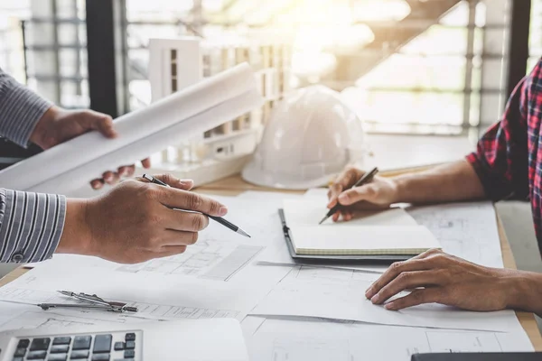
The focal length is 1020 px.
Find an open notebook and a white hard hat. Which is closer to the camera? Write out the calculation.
Open notebook: at (354, 233), depth: about 128.7 cm
White hard hat: at (306, 141), depth: about 161.9 cm
Comparison: 128.7 < 161.9
Closer to the camera: open notebook
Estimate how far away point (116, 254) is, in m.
1.081
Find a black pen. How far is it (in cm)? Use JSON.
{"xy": [210, 217], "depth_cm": 112.2}
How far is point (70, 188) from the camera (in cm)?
139.4
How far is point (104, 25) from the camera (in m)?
1.858
